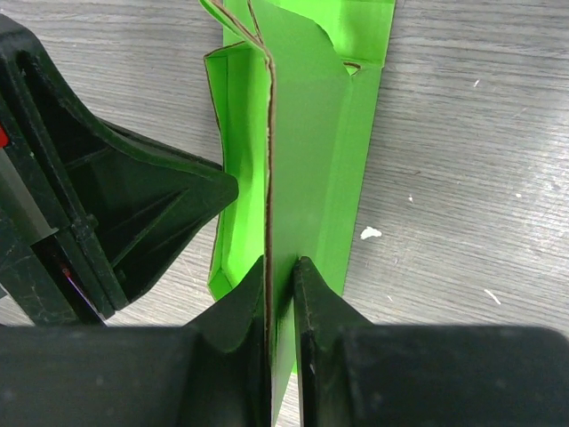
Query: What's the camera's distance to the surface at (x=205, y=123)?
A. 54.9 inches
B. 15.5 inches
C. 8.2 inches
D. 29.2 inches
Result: C.
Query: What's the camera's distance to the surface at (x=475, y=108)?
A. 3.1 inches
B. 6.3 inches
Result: B.
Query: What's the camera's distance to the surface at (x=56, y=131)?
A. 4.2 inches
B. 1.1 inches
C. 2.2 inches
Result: A.
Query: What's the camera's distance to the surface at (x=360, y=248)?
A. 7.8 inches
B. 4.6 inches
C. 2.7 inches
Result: A.
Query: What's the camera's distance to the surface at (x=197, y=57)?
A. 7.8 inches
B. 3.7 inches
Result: A.
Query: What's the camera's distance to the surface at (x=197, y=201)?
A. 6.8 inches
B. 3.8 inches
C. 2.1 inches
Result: A.
